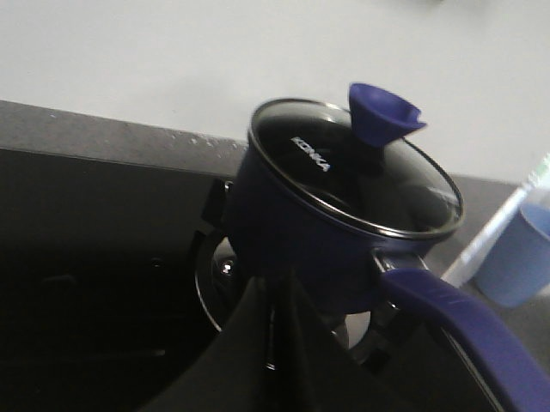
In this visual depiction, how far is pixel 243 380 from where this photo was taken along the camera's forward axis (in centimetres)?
6.4

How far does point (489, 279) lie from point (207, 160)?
354 millimetres

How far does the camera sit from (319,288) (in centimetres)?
27.6

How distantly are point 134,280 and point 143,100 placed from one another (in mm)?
255

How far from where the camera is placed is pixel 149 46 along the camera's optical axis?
473 mm

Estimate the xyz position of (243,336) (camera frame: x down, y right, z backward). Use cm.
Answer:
(2.8, -0.6, -7.9)

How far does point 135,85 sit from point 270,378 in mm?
476

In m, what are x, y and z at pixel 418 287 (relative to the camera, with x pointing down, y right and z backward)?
(0.054, 0.077, -0.228)

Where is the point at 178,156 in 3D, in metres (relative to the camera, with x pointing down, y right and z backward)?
(-0.036, -0.116, -0.502)

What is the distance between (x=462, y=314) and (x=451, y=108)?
51.8 cm

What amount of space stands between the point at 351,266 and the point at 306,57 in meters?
0.345

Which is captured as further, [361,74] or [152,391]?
[361,74]

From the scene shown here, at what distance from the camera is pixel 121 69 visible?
0.482 metres

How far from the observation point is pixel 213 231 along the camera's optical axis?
15.76 inches

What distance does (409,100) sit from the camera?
2.038 ft

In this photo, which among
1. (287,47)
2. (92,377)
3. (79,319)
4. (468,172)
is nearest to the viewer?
(92,377)

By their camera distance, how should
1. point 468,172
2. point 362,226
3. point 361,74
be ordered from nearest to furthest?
point 362,226 → point 361,74 → point 468,172

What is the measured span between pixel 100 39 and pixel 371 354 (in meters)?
0.415

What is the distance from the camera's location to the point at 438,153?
71.4cm

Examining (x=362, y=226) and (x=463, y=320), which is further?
(x=362, y=226)

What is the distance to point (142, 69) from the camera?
0.487 meters

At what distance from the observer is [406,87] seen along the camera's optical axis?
1.985ft

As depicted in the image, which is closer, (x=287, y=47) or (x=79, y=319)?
(x=79, y=319)
